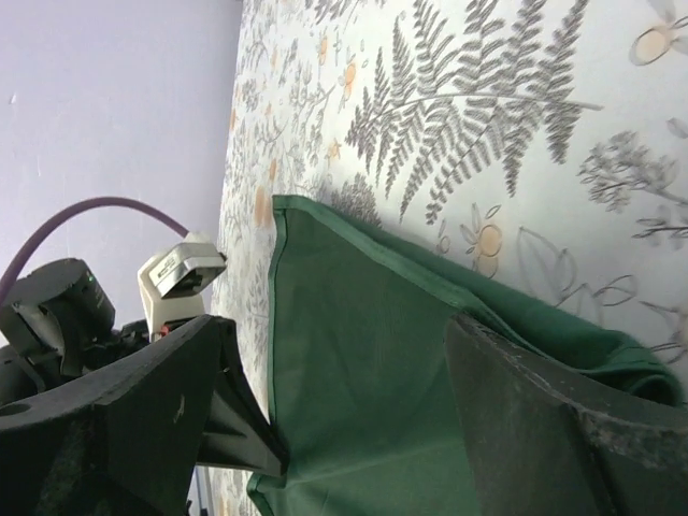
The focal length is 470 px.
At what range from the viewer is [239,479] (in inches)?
19.35

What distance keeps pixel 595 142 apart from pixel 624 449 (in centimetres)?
8.6

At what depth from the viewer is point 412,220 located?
0.197 metres

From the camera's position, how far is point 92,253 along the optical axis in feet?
2.268

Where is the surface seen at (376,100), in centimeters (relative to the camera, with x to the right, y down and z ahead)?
(1.6, -7.8, 23.2)

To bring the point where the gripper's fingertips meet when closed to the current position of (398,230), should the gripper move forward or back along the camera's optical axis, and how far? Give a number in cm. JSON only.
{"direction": "forward", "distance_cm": 5.8}

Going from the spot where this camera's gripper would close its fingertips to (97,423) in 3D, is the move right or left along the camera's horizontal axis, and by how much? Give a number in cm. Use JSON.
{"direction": "left", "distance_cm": 3.5}

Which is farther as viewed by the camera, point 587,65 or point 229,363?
point 229,363

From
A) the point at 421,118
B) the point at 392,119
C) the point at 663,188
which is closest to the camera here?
the point at 663,188

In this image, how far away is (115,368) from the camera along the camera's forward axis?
0.096m

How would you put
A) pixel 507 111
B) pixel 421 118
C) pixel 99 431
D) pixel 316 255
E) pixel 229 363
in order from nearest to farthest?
pixel 99 431
pixel 507 111
pixel 421 118
pixel 316 255
pixel 229 363

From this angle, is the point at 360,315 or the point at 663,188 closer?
the point at 663,188

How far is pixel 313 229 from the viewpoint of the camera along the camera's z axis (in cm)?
27.8

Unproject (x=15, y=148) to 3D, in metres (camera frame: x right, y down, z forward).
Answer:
(-0.442, -0.147, 0.611)

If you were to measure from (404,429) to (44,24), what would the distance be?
26.10 inches

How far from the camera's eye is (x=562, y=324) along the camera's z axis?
12.3 centimetres

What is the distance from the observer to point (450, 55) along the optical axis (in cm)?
17.7

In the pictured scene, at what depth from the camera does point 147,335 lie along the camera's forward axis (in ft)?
1.190

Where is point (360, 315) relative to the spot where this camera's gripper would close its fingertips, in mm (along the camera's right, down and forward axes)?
(12, 8, 80)

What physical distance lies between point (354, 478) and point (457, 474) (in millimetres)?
87

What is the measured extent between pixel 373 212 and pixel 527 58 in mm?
105

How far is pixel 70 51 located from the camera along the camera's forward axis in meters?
0.592

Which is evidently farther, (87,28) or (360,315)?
(87,28)

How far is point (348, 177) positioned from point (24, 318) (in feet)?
0.858

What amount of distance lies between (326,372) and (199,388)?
0.147m

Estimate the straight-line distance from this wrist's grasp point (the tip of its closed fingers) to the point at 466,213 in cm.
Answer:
6.1

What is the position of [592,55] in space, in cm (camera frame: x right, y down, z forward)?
(6.4, -5.2, 12.0)
